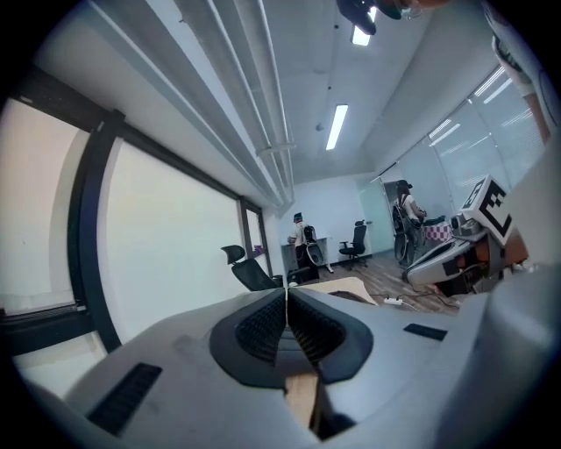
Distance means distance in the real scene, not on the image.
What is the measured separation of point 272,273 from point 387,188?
154.50 inches

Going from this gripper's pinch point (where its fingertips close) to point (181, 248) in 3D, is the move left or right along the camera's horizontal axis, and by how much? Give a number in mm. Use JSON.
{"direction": "left", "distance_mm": 680}

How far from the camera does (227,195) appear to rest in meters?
1.542

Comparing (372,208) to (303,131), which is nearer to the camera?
(303,131)

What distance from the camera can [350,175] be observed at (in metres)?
3.505

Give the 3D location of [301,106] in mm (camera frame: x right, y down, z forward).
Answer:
(324, -2014, 1811)

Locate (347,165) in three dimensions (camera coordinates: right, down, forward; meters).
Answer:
(1.941, -1.779, 3.567)

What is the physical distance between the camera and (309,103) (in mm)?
1756

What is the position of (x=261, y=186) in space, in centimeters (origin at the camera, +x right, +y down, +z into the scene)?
(-33.7, -60.1, 203.3)

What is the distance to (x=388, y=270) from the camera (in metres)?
2.239

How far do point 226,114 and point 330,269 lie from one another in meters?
3.369

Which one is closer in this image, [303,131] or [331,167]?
[303,131]

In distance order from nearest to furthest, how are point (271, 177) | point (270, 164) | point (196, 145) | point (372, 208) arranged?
point (196, 145)
point (270, 164)
point (271, 177)
point (372, 208)

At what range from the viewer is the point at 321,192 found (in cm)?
349.1

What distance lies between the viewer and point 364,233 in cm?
296.0

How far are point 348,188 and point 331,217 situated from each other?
1.004 m

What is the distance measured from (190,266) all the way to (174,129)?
2.829 feet

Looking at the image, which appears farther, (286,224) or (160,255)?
(286,224)

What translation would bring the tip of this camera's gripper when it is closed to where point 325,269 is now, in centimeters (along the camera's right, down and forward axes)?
(107.6, 110.2, 307.7)

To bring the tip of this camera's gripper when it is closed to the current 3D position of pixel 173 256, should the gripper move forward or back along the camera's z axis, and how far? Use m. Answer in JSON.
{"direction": "forward", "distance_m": 0.554}

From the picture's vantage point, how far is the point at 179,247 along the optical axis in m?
0.728

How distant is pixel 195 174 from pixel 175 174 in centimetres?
19.3

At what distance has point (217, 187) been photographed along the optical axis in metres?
1.281

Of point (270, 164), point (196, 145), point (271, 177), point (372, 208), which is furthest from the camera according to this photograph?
point (372, 208)

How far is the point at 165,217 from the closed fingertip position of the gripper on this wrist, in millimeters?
922

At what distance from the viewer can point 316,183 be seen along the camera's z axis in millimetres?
3539

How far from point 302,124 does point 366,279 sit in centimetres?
329.2
